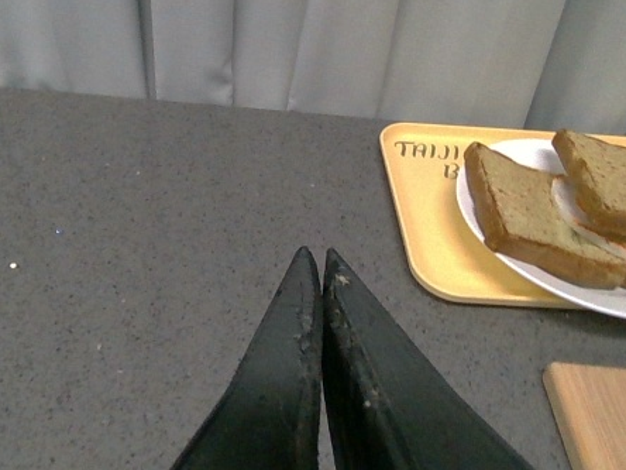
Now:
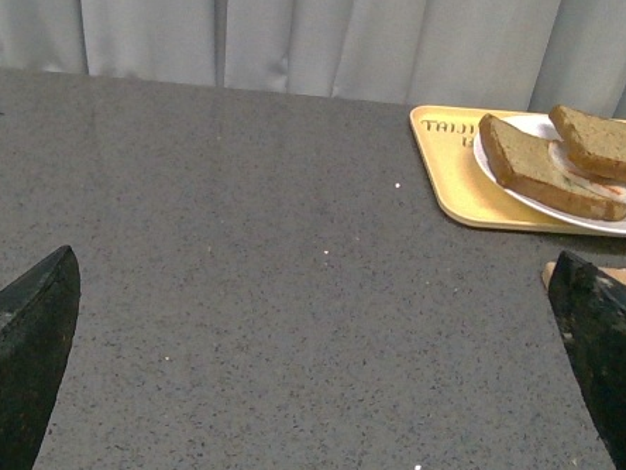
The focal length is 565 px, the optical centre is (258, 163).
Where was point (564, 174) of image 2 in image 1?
[572, 226]
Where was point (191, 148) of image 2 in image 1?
[100, 189]
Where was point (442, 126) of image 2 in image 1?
[419, 149]
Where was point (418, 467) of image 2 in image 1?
out of view
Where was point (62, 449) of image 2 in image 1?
out of view
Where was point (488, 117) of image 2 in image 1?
[476, 147]
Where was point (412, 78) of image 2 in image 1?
[384, 89]
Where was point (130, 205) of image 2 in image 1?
[4, 278]
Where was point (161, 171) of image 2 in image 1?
[56, 224]
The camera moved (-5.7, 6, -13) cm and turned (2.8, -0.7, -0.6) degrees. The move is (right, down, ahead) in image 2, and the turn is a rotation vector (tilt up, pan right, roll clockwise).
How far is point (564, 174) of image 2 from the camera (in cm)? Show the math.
Same point in image 1: (572, 226)
Lens distortion: small
Without the rotation = (572, 226) rotated by (-2.8, 0.7, 0.6) degrees = (582, 258)
Disparity in y = 258 - 174 = 84 px
Pixels from centre = 258 - 163 = 95 px
Depth = (focal length * move down - pixels from centre * move ahead) / disparity = (565 * 6 - 95 * (-13)) / 84 = (3390 - (-1235)) / 84 = 4625 / 84 = 55.1 cm
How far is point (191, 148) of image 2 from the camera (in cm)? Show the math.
Same point in image 1: (100, 189)
Lens distortion: small
Without the rotation = (100, 189) rotated by (-2.8, 0.7, 0.6) degrees = (106, 215)
Disparity in x = 106 - 191 = -85 px
Pixels from centre = 106 - 258 = -152 px
Depth = (focal length * move right - pixels from centre * move ahead) / disparity = (565 * (-5.7) - (-152) * (-13)) / (-85) = (-3220.5 - 1976) / (-85) = -5196.5 / (-85) = 61.1 cm
